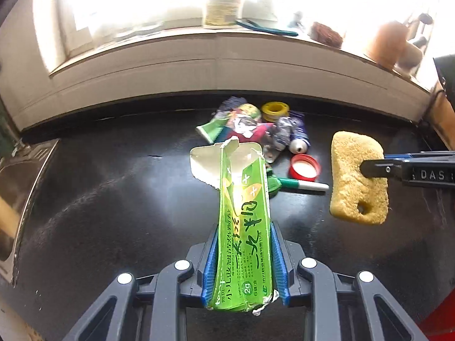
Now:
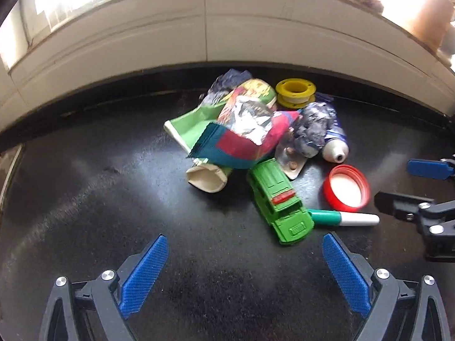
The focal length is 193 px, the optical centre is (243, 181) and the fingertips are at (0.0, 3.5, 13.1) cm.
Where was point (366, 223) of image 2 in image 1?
[317, 188]
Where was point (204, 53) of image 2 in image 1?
[215, 84]
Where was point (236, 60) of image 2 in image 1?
[235, 89]
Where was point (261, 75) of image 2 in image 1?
[252, 100]
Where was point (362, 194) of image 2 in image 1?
[316, 171]
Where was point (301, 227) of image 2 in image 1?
[272, 185]
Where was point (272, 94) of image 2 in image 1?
[258, 113]
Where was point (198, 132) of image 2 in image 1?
[216, 132]
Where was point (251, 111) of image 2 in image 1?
[245, 122]
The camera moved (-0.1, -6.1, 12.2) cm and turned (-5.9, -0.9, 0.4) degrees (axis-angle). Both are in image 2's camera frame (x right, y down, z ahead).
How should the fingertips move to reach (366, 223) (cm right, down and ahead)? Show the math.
Same point in image 1: (317, 188)
Lens distortion: too large to triangulate
Depth by eye ≈ 16.5 cm
Right of the camera ≈ 12.6 cm
Down from the camera ≈ 4.3 cm
Offset = (right, down, depth) - fingertips = (12.6, 4.3, 16.5) - (0.0, 3.5, 13.1) = (12.6, 0.8, 3.4) cm
Is that point where the fingertips would close? no
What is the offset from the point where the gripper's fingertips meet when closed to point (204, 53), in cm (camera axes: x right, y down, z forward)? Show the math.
Same point in image 1: (215, 84)
Lens distortion: too large to triangulate
Depth by eye ≈ 23.0 cm
Right of the camera ≈ -5.5 cm
Down from the camera ≈ -18.4 cm
Offset = (right, down, depth) - fingertips = (-5.5, -18.4, 23.0) - (0.0, 3.5, 13.1) = (-5.5, -21.9, 9.9) cm
Is that point where the fingertips would close? no
